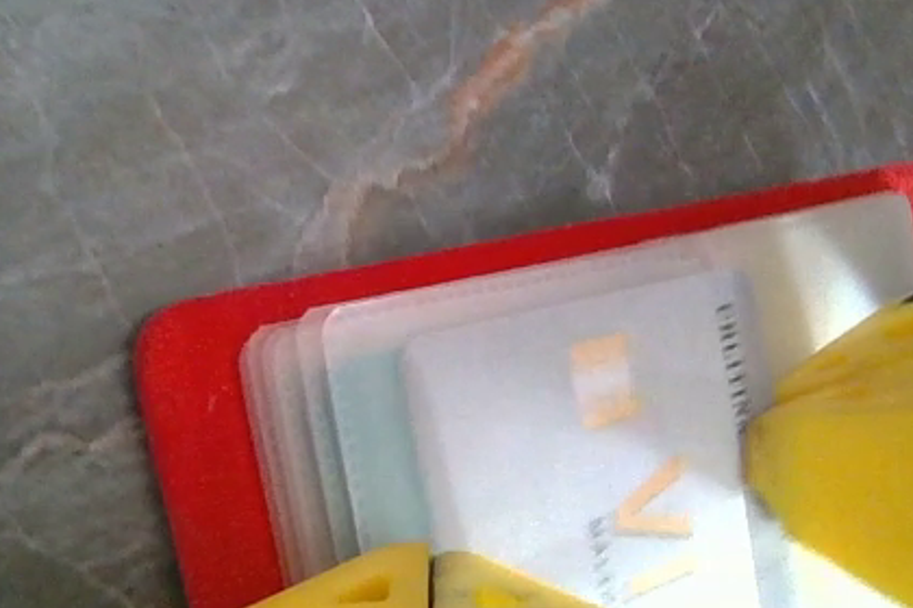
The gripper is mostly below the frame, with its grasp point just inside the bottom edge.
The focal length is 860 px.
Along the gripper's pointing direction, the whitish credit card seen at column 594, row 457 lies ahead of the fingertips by 1.9 cm.
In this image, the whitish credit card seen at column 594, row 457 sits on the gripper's right.
